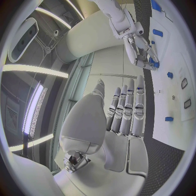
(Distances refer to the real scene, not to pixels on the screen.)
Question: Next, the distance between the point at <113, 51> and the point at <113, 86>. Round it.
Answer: The actual distance between the point at <113, 51> and the point at <113, 86> is close to 3 feet.

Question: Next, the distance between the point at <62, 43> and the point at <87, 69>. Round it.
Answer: The actual distance between the point at <62, 43> and the point at <87, 69> is close to 4 feet.

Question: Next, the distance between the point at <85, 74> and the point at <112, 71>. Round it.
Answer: The actual distance between the point at <85, 74> and the point at <112, 71> is close to 4 feet.

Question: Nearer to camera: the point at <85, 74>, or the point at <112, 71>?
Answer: Of the point at <85, 74> and the point at <112, 71>, the shallower in depth is the point at <112, 71>.

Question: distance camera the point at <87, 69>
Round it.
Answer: The distance between the lens and the point at <87, 69> is 6 feet.

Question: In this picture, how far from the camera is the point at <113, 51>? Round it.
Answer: The picture puts the point at <113, 51> at a depth of 4 feet.

